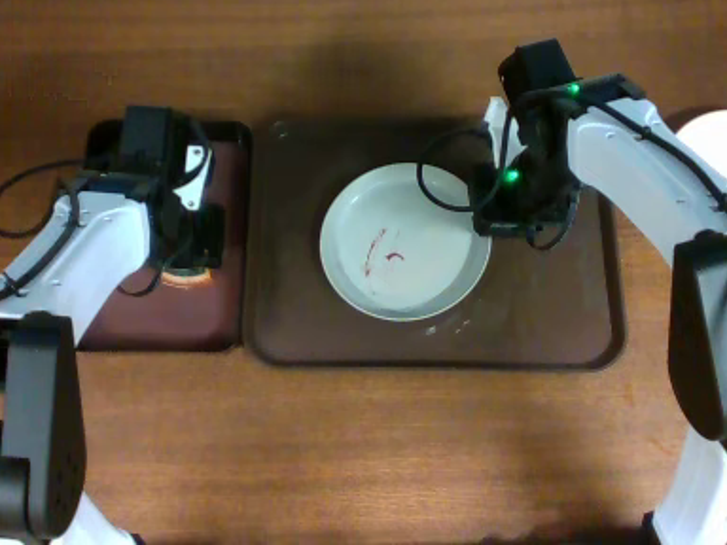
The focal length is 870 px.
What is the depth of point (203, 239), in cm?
84.0
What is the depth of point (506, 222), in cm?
82.0
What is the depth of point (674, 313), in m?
0.524
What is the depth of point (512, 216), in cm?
82.4
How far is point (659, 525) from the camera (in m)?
0.680
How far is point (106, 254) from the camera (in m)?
0.587
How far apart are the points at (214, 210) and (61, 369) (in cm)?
38.8
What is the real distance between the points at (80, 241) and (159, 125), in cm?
18.5
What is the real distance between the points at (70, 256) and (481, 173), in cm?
41.9
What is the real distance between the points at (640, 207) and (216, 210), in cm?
41.8
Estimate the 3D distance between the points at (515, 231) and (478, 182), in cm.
6.1
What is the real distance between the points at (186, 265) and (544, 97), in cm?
37.6
